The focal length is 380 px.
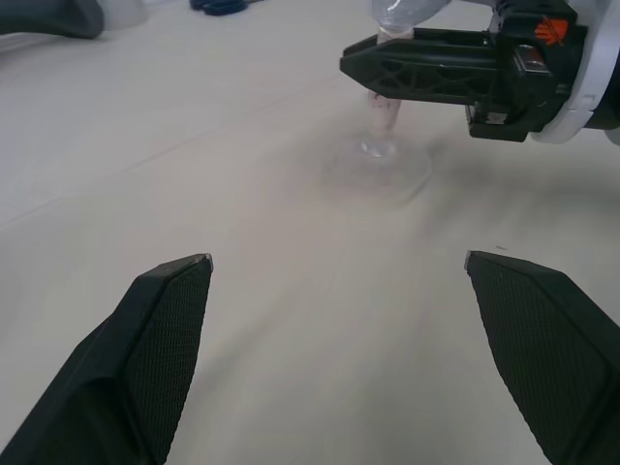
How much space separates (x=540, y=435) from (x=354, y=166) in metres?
0.213

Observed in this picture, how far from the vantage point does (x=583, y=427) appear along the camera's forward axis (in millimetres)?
62

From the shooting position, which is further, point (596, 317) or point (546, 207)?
point (546, 207)

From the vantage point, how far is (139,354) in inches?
2.44

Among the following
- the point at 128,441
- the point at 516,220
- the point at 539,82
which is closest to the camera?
the point at 128,441

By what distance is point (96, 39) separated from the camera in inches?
18.18

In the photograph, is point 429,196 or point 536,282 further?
point 429,196

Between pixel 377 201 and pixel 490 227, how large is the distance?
0.228 feet

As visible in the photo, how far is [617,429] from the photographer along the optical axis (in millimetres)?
57

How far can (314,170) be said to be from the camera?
0.264 metres

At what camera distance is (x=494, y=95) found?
169mm

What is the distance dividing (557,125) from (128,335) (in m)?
0.185

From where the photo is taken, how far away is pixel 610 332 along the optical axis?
0.062 meters

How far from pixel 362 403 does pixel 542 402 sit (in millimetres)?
87

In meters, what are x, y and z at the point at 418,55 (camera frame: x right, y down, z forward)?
(0.049, -0.078, 0.167)

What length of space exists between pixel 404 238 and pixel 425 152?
3.42 inches

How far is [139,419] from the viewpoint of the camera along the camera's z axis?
6.2 centimetres

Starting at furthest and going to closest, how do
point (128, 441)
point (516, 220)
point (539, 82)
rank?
point (516, 220) → point (539, 82) → point (128, 441)

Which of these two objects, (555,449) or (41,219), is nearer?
(555,449)

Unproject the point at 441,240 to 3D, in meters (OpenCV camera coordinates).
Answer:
(0.077, 0.004, 0.221)

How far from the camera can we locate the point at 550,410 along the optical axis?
0.223 feet

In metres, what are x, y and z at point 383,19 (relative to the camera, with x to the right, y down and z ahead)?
(0.033, -0.095, 0.169)
